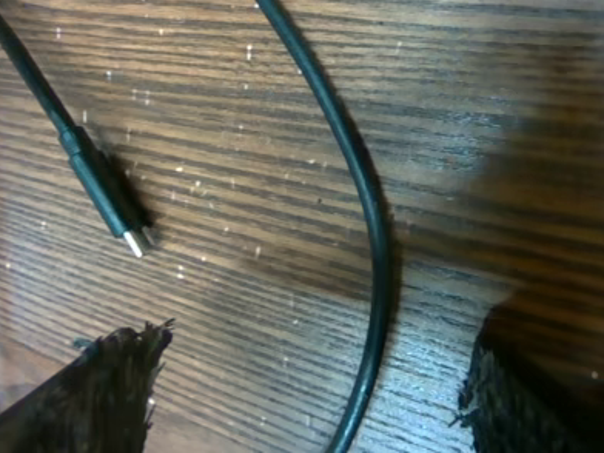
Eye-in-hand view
Exercise: find the lateral displacement from the fingertips to the small plug at (107,185). Measure in cm.
5.1 left
Along the viewing direction, how far away is the small plug at (107,185) (cm)?
12.1
